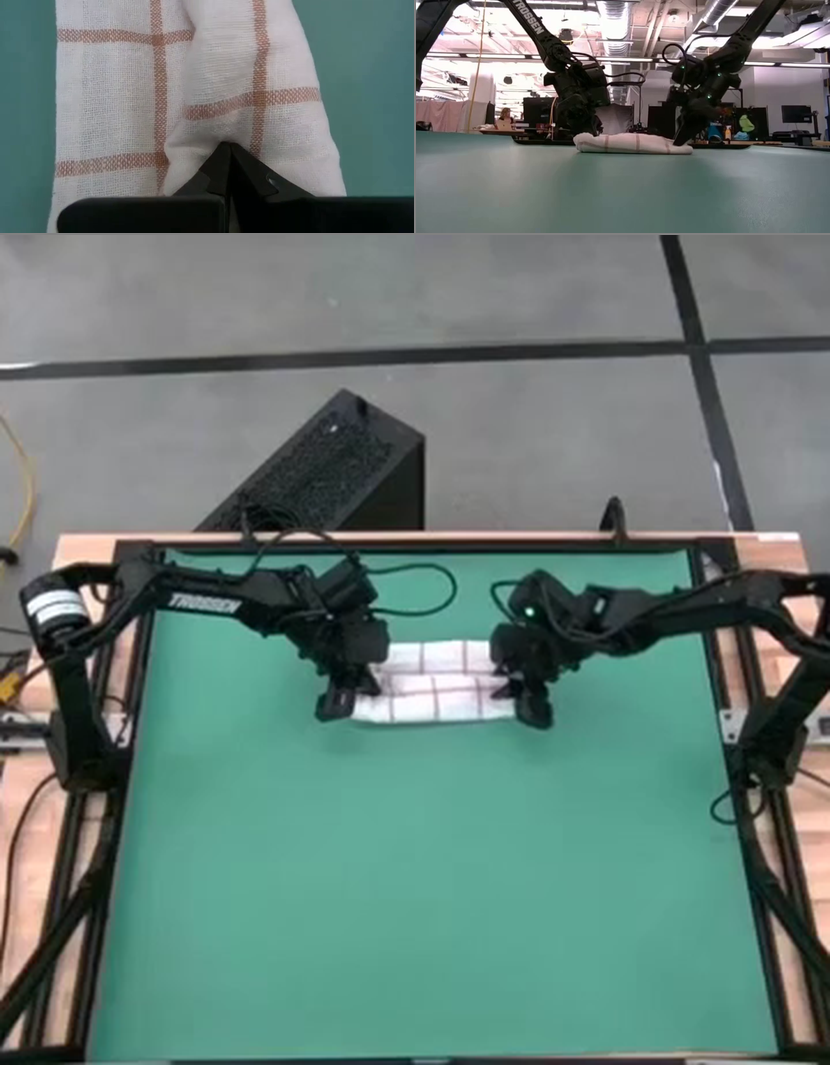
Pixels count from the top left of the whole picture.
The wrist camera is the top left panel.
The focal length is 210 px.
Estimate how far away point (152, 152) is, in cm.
10.8
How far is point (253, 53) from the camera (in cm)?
9.7
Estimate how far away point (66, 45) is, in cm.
10.5
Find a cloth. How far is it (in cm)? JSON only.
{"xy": [194, 97], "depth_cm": 9.6}
